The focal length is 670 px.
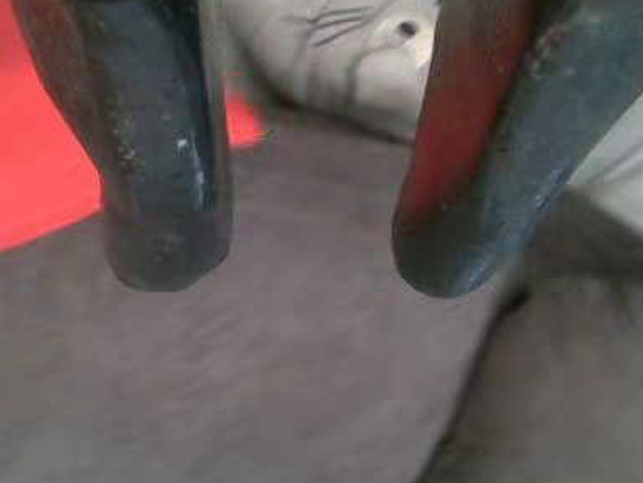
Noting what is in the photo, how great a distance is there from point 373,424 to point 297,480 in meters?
0.068

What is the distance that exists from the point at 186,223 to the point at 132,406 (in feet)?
1.137

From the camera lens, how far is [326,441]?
0.462 meters

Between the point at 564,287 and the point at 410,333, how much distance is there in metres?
0.108

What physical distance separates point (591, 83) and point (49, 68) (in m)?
0.048

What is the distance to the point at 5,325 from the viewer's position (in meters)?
0.356

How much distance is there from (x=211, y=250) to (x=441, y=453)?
18.22 inches

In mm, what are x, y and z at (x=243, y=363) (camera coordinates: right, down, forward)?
(-49, 78, 415)

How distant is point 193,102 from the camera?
61mm

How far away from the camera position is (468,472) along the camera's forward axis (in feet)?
1.589

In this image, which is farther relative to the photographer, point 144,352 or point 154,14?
point 144,352

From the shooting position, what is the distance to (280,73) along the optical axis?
2.295 feet

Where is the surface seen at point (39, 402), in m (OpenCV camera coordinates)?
(-0.166, 0.095, 0.372)

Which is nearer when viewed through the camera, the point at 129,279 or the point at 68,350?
the point at 129,279

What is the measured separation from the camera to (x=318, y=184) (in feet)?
1.541

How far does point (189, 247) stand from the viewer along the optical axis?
85 millimetres

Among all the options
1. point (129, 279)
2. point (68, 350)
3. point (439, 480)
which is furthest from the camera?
point (439, 480)

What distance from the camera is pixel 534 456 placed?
45.0 centimetres

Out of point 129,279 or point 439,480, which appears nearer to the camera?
point 129,279

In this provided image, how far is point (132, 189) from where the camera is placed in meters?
0.070

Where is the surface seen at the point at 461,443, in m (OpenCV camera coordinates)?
(0.102, 0.148, 0.490)

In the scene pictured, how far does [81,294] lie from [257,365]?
11.9cm

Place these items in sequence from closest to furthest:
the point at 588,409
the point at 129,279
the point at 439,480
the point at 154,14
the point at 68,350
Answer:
the point at 154,14, the point at 129,279, the point at 68,350, the point at 588,409, the point at 439,480
